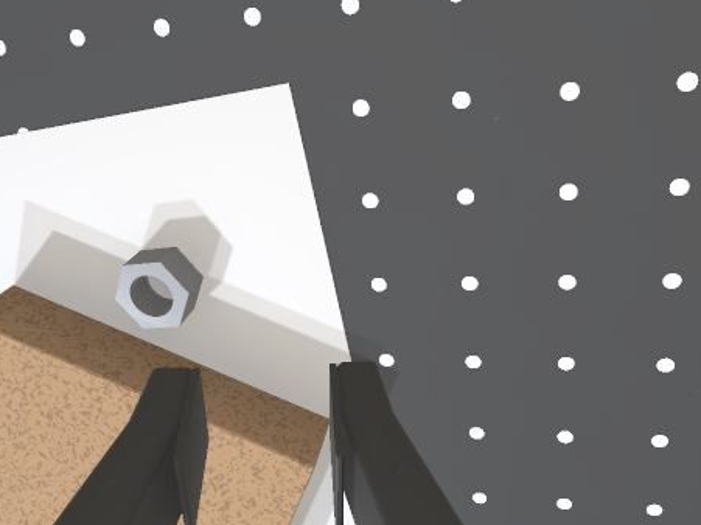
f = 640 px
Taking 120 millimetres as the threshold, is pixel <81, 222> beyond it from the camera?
yes
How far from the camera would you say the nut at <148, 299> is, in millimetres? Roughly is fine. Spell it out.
two hundred ninety-four millimetres
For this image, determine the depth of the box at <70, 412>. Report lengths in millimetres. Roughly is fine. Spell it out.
two hundred ninety-six millimetres
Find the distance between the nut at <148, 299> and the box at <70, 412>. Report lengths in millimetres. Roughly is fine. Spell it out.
sixty-four millimetres
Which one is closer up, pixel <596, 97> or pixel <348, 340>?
pixel <596, 97>
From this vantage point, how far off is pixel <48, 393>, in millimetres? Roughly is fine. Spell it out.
two hundred ninety-four millimetres
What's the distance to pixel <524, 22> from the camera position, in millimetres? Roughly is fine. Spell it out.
two hundred twenty-three millimetres
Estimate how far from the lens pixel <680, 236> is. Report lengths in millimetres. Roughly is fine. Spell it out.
two hundred forty-six millimetres
